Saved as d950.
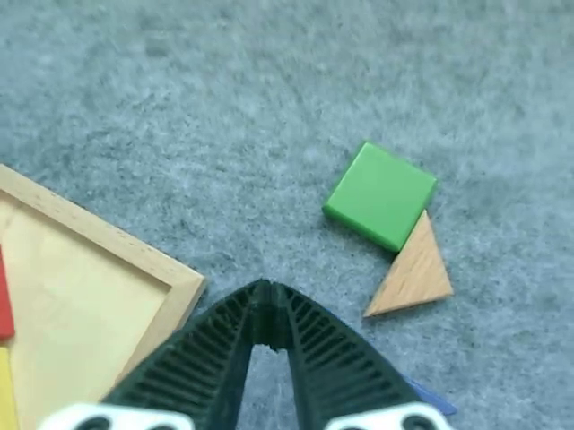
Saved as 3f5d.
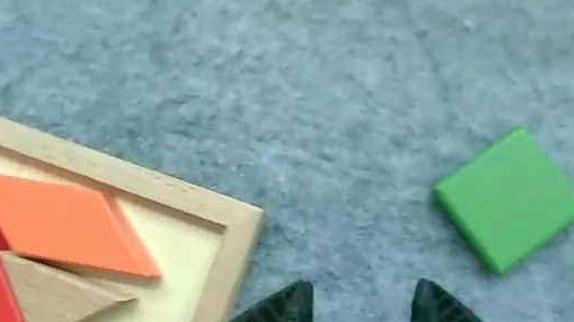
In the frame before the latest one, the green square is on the right.
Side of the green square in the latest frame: right.
